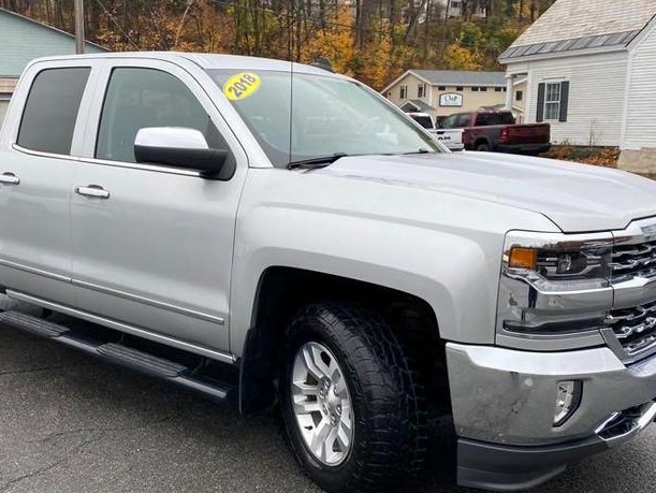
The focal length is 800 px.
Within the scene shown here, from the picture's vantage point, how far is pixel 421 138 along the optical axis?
16.1 ft

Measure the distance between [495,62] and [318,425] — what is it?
66.9m

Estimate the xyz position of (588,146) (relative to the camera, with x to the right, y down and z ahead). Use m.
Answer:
(8.98, -3.42, 28.73)

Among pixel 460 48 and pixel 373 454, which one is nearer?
pixel 373 454

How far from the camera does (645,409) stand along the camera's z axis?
3.28 meters

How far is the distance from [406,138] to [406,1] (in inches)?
2338

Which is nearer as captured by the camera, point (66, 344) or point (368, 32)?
point (66, 344)

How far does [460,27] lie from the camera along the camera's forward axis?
6618cm

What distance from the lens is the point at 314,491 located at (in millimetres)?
3625

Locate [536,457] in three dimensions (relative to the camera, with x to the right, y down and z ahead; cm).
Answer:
(76, 77, 297)

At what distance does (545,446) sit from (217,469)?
1624 mm

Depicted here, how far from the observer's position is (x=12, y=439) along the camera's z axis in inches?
161

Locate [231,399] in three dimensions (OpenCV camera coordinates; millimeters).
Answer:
(-454, 717, 3719)

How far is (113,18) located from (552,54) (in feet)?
93.4

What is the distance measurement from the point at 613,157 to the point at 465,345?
2584 cm

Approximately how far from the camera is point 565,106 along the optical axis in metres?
29.7

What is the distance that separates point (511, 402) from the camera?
2.90 m

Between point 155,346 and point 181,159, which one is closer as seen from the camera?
point 181,159

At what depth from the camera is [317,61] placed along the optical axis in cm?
534

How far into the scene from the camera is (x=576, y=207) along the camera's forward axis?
3.10 m

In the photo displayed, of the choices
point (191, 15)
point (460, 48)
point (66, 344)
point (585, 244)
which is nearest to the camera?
point (585, 244)

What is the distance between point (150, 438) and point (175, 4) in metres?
50.2

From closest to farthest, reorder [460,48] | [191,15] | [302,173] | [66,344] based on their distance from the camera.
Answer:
[302,173]
[66,344]
[191,15]
[460,48]
